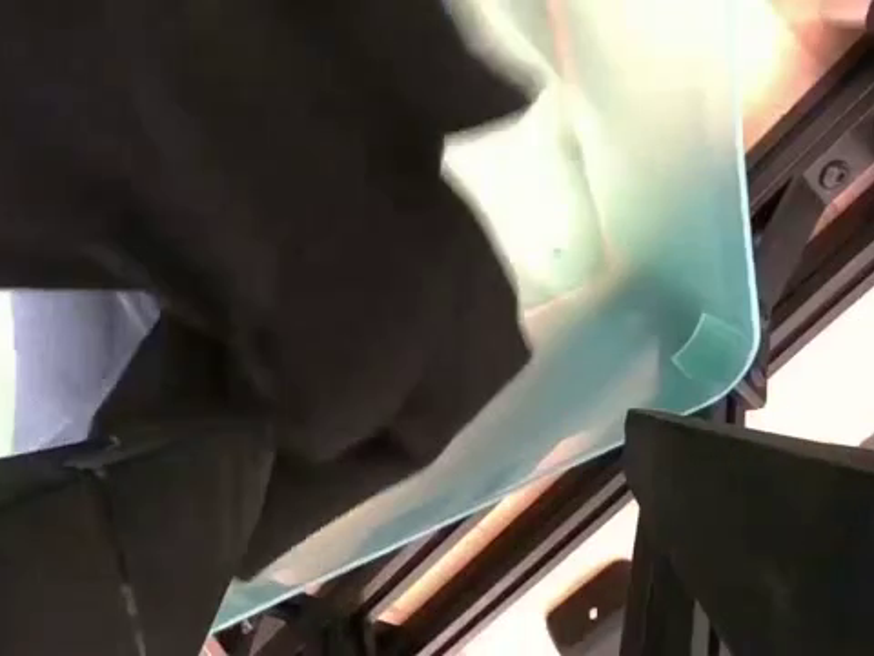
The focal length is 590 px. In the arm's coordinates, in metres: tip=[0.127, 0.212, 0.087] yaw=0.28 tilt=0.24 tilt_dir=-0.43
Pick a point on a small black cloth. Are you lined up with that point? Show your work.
Small black cloth: at (266, 237)
Going straight down, the gripper lands at: (412, 330)
Gap right in the image ≈ -0.031 m
Gap up in the image ≈ 0.027 m
Image right, in the arm's axes = (cos(yaw), sin(yaw)) = (cos(0.28), sin(0.28)) = (0.961, 0.276)
Image up, in the arm's axes = (-sin(yaw), cos(yaw)) = (-0.276, 0.961)
Move = gap right · image right + gap up · image up = -0.031 · (0.961, 0.276) + 0.027 · (-0.276, 0.961) = (-0.037, 0.017) m
New position = tip + move = (0.127, 0.212) + (-0.037, 0.017) = (0.090, 0.229) m
Length of the move = √((-0.037)² + 0.017²) = 0.041 m
Lined up (within 0.02 m)? 0.041 ≥ 0.02, so no
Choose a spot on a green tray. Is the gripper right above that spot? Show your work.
Green tray: at (667, 312)
Going straight down, the gripper lands at: (412, 330)
Gap right in the image ≈ 0.089 m
Gap up in the image ≈ -0.017 m (as if seen from straight overhead; perspective puts the point's pixel above the landing spot)
Image right, in the arm's axes = (cos(yaw), sin(yaw)) = (cos(0.28), sin(0.28)) = (0.961, 0.276)
Image up, in the arm's axes = (-sin(yaw), cos(yaw)) = (-0.276, 0.961)
Move = gap right · image right + gap up · image up = 0.089 · (0.961, 0.276) + (-0.017) · (-0.276, 0.961) = (0.090, 0.008) m
New position = tip + move = (0.127, 0.212) + (0.090, 0.008) = (0.217, 0.220) m
Length of the move = √(0.090² + 0.008²) = 0.090 m
Lined up (within 0.02 m)? 0.090 ≥ 0.02, so no
